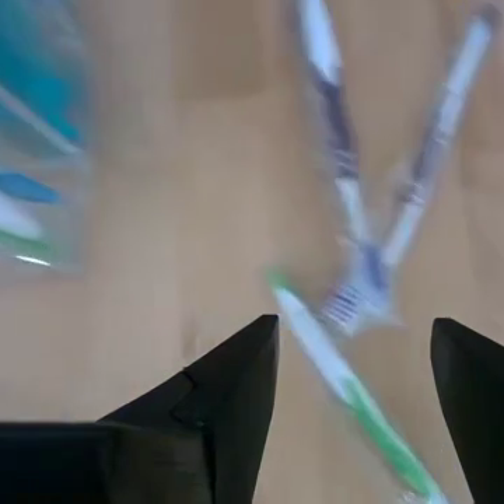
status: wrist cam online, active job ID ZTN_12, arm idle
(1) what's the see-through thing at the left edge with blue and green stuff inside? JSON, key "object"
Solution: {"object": "clear plastic bag"}
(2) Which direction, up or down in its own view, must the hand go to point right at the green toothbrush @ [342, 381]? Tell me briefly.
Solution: Looks like down.
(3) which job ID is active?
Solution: ZTN_12
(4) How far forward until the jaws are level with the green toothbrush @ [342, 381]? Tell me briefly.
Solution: Still 3.1 inches.
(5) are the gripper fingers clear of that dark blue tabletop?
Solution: The tabletop isn't dark blue, it's light tan.
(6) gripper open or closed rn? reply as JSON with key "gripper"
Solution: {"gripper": "open"}
